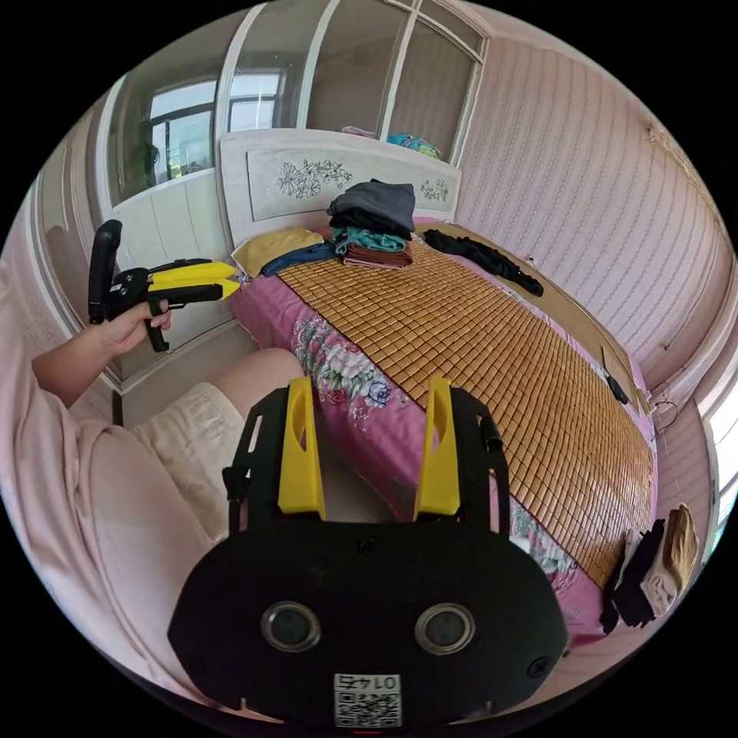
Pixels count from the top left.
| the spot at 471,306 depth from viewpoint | 73.5 cm |
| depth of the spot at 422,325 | 60.2 cm |
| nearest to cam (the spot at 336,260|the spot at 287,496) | the spot at 287,496 |
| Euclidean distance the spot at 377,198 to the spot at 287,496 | 90.2 cm |
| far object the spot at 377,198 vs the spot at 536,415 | the spot at 377,198 |
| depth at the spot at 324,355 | 50.1 cm |
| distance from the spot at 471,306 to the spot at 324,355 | 58.4 cm |
